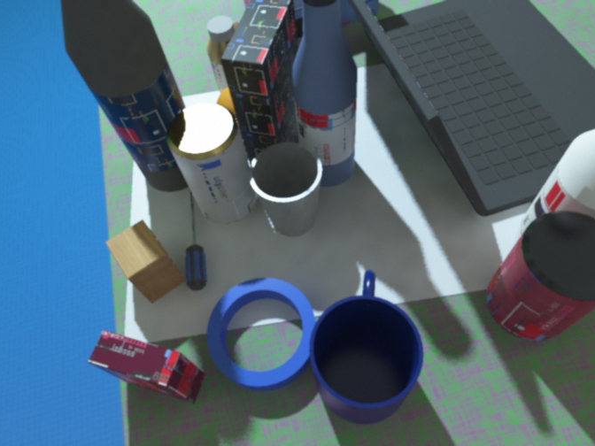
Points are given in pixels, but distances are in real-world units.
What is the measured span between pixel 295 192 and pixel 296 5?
26.6 centimetres

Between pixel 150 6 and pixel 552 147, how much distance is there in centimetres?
59.9

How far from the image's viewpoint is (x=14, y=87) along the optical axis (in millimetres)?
1981

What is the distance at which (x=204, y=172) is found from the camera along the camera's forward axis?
16.75 inches

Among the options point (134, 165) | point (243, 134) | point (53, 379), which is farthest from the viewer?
point (53, 379)

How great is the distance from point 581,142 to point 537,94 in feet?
0.723

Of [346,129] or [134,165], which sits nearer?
[346,129]

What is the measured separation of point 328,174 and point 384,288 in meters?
0.134

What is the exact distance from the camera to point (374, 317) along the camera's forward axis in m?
0.399

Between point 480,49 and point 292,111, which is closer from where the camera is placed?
point 292,111

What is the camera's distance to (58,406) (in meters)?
1.301

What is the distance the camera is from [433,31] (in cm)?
61.9

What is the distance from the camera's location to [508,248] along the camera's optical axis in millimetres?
470

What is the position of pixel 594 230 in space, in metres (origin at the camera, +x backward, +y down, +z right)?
(-0.353, 0.006, 0.222)

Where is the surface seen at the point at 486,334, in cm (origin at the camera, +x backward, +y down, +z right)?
(-43.1, 10.2, 17.3)

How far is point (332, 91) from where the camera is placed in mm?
403

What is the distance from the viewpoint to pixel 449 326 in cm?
43.7
